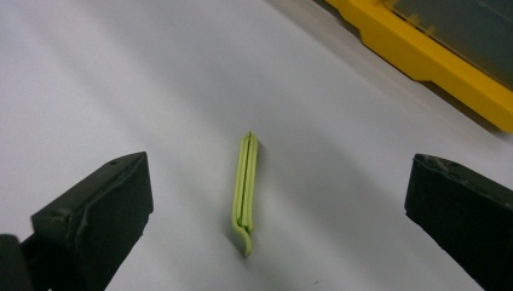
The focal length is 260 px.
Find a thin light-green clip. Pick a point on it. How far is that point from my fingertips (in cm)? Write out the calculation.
Where the fingertips would meet: pixel (276, 160), depth ≈ 11.2 cm
Thin light-green clip: pixel (246, 166), depth ≈ 14.9 cm
Forward = object depth − fingertip depth = 14.9 − 11.2 = 3.7 cm
Right of the fingertips ≈ -1.4 cm
Down from the fingertips ≈ 0.6 cm
Total distance = √(forward² + right² + down²) = √(3.7² + (-1.4)² + 0.6²) = 4.0 cm
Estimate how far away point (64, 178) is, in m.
0.147
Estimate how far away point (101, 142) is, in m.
0.157
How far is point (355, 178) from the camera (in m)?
0.164
